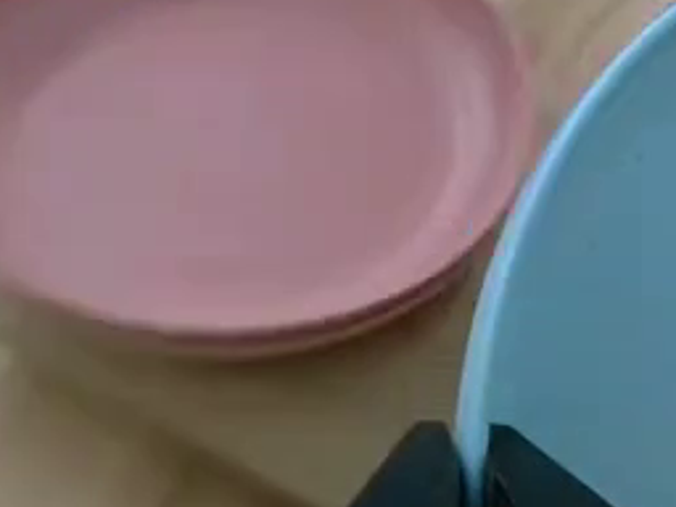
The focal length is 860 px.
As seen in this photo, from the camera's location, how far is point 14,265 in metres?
0.237

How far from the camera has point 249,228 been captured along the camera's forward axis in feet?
0.886

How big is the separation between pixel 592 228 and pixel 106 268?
16.6 centimetres

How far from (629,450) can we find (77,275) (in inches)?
6.76

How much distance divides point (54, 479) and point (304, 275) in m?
0.109

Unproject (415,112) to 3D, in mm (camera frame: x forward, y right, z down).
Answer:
(307, 28, -50)

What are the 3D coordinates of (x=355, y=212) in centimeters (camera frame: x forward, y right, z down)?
(27.5, 0.6, -1.3)

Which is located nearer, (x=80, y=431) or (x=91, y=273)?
(x=91, y=273)

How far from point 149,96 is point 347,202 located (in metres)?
0.080

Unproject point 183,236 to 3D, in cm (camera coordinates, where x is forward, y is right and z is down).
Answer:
(26.6, -4.7, -0.5)

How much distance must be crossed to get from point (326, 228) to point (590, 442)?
0.164 m

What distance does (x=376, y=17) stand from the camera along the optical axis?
332mm

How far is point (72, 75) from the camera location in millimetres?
299

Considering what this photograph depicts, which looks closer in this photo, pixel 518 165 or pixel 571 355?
pixel 571 355

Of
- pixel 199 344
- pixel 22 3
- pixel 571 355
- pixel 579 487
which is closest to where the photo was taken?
pixel 579 487

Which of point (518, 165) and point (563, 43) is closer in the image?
point (518, 165)

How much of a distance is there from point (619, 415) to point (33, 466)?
0.728 ft

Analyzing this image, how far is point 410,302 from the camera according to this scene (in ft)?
0.812

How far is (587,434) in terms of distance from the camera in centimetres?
11.5

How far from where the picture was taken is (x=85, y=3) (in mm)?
314

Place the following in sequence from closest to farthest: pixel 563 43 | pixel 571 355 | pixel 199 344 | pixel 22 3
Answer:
pixel 571 355, pixel 199 344, pixel 22 3, pixel 563 43

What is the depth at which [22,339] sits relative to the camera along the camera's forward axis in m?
0.254

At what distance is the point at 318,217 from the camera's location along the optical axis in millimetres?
274
